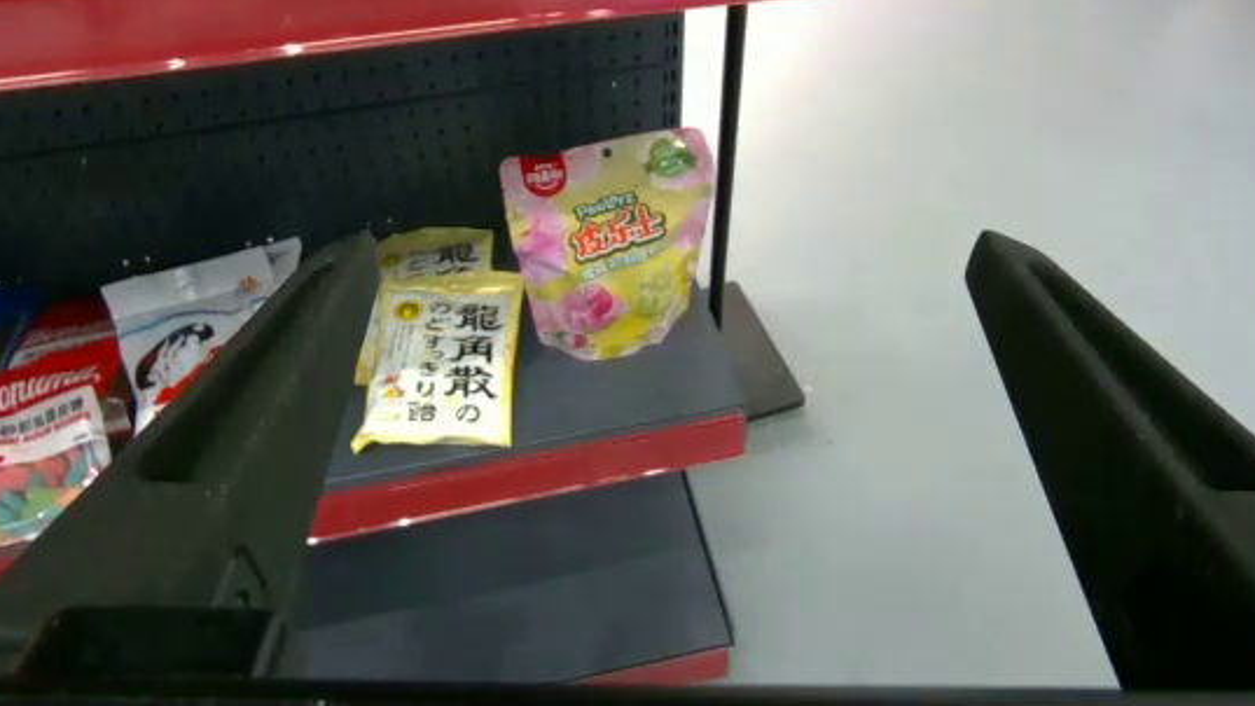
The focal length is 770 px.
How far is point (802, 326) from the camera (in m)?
1.411
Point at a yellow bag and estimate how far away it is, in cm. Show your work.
Pixel: (449, 340)
Opposite edges: (377, 356), (512, 367)
Size in pixels = √((512 - 377)² + (367 - 356)²) = 135 px
Real size ≈ 12.0 cm
Depth = focal length · real size / size in pixels = 770 · 12.0 / 135 = 68.4 cm
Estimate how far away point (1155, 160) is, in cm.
175.1
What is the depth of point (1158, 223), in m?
1.616
